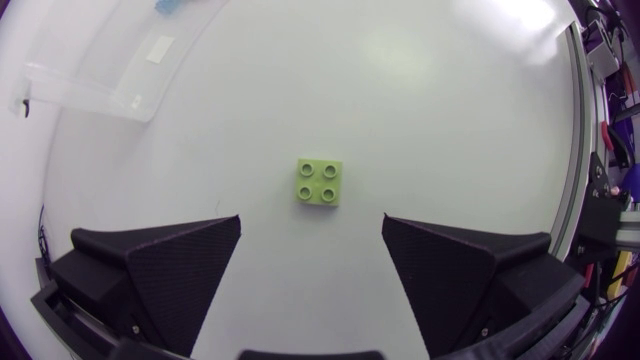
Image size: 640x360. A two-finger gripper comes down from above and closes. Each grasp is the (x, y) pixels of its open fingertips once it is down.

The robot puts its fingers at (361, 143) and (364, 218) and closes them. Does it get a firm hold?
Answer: No

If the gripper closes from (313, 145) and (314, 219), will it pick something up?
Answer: Yes

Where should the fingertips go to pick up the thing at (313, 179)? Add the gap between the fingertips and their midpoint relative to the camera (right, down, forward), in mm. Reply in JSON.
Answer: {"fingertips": [[286, 178], [355, 185]], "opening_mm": 53, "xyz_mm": [7, 14, 170]}

